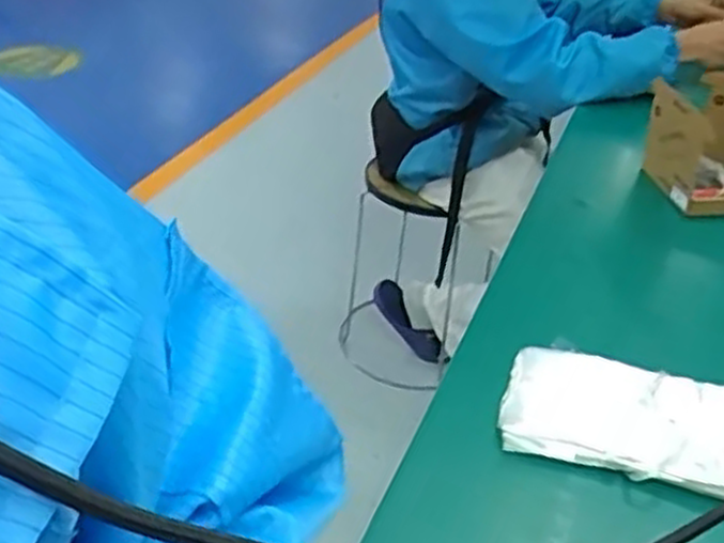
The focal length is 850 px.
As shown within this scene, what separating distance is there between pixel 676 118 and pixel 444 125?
58.8 centimetres

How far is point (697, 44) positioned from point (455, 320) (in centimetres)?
76.0

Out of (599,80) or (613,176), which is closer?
(613,176)

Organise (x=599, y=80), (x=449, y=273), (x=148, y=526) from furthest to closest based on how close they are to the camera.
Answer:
1. (x=449, y=273)
2. (x=599, y=80)
3. (x=148, y=526)

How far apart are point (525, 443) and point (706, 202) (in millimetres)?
533

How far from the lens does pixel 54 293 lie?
0.18 m

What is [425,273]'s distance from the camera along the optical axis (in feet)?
6.63

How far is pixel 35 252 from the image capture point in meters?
0.18

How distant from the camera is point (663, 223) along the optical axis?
1044 mm

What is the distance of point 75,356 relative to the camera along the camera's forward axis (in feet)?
0.60

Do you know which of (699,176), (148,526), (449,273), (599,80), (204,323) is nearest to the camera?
(148,526)

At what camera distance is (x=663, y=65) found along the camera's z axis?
4.371ft

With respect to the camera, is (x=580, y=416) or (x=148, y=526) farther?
(x=580, y=416)

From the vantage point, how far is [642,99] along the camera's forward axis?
1240 millimetres

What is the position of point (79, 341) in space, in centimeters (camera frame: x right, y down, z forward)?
(-6.2, 1.5, 18.6)

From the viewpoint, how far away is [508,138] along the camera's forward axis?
5.565ft

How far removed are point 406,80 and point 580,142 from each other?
0.51 metres

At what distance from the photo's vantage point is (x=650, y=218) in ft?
3.42

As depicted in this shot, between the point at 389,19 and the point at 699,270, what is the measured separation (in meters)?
0.80

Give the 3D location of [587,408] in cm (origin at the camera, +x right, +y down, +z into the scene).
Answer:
(18.7, 11.4, 70.1)

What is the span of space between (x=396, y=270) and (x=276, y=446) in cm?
174.2

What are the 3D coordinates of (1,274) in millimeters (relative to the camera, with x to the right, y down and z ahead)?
(-74, 1, 174)

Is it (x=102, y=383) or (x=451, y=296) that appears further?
(x=451, y=296)
